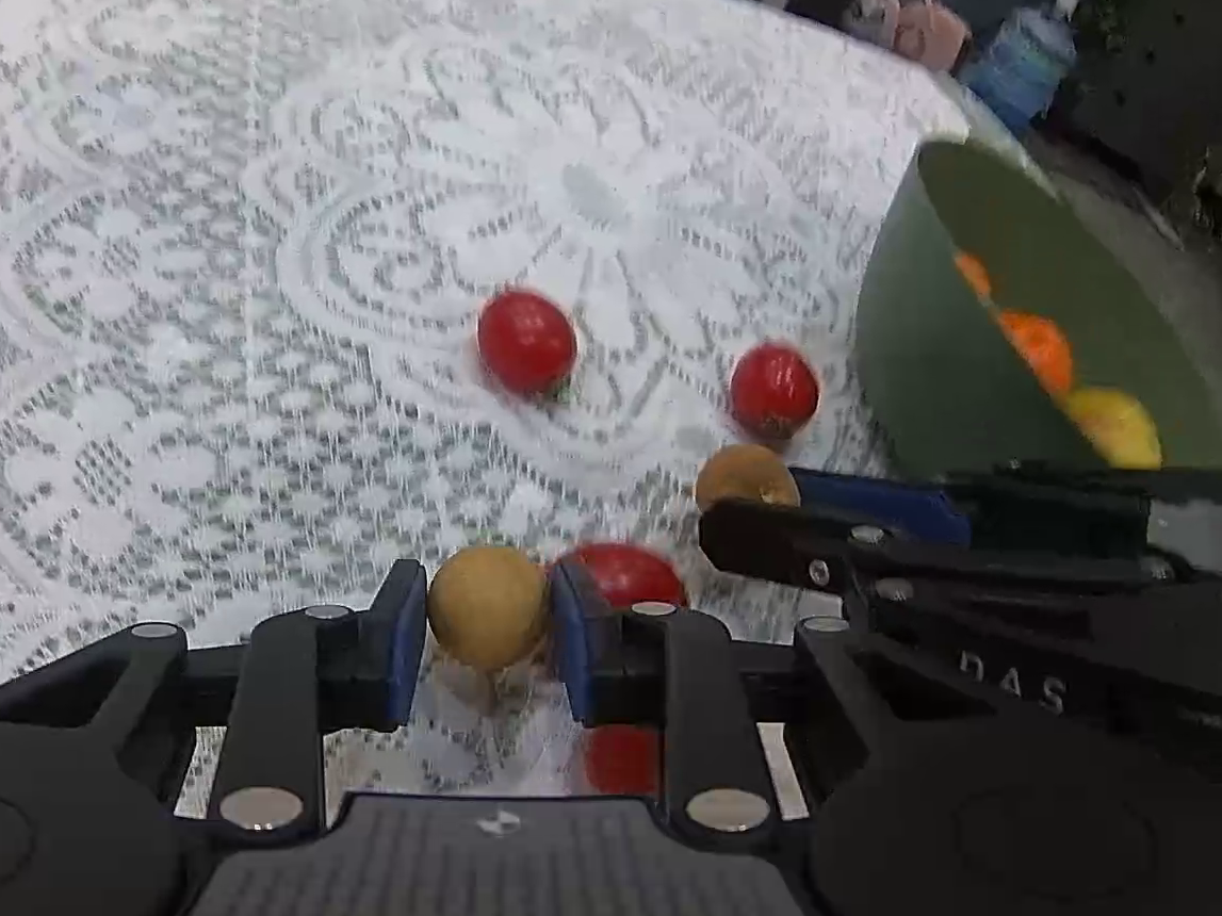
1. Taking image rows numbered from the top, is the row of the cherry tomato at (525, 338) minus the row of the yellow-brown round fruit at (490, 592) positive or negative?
negative
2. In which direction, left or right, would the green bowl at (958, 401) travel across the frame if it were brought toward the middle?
left
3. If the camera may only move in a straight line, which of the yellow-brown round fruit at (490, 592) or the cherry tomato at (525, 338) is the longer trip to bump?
the cherry tomato
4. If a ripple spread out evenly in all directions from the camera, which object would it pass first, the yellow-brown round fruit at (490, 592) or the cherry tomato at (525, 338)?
the yellow-brown round fruit
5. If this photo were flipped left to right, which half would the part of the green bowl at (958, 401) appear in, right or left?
left
